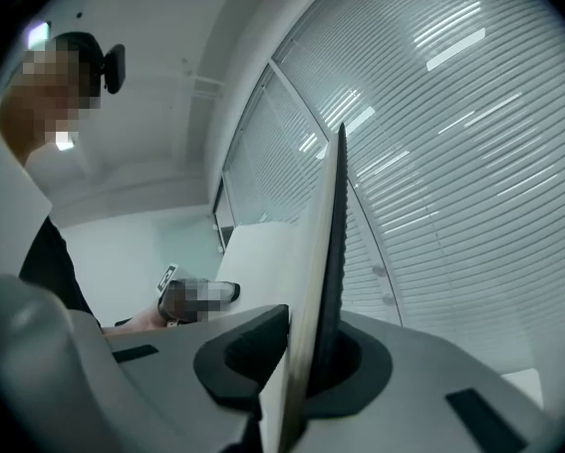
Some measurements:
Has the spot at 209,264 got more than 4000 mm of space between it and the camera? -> no
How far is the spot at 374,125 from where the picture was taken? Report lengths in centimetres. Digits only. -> 38.7
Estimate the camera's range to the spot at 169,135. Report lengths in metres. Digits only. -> 1.863
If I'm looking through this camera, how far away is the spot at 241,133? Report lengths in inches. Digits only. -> 46.4
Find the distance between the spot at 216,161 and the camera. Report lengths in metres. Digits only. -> 1.695
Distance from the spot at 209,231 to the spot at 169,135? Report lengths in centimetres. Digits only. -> 168.1
